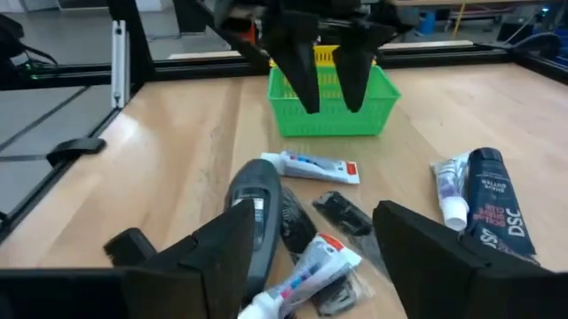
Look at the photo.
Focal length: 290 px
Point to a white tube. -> (302, 271)
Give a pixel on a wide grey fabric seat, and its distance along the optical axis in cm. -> wide grey fabric seat not visible
